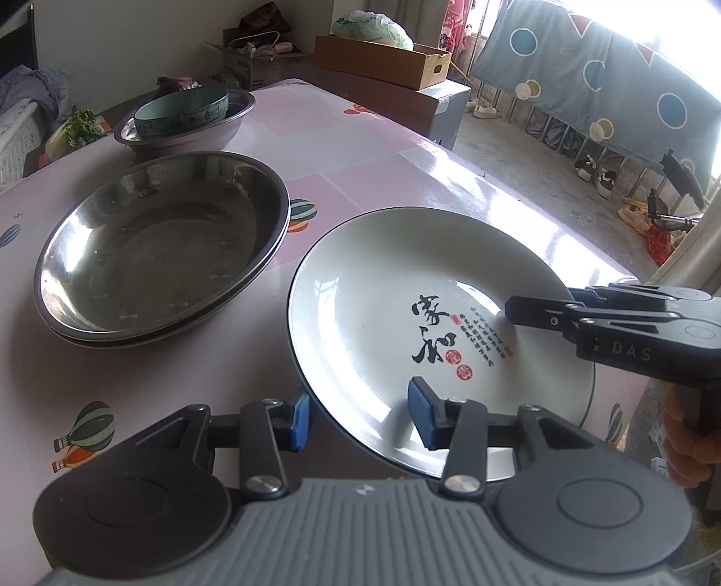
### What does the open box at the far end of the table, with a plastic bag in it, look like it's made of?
It looks like it's made of brown cardboard.

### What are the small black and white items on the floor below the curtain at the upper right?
A pair of shoes

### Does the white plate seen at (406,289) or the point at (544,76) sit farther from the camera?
The point at (544,76)

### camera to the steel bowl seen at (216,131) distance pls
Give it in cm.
28.2 centimeters

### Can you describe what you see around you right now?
I'm looking at a table with a pink and white cover printed with hot-air balloons, and dishes are set out on it. My gripper is in the foreground, and another black gripper marked 'DAS' reaches in from the right with a hand behind it. Beyond the table there are cardboard boxes, a patterned grey-blue curtain and some shoes on the floor.

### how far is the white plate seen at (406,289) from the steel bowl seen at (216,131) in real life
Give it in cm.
25.2 centimeters

